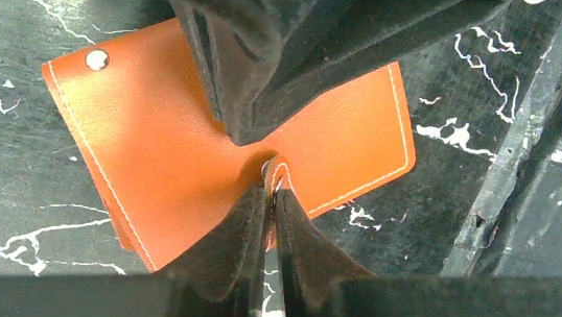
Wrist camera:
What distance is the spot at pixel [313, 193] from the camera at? It's roughly 6.2 in from the lens.
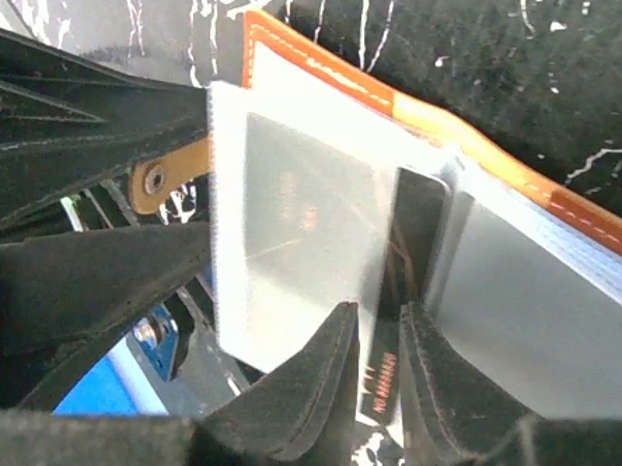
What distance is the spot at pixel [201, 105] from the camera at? It's roughly 7.1 in from the lens.
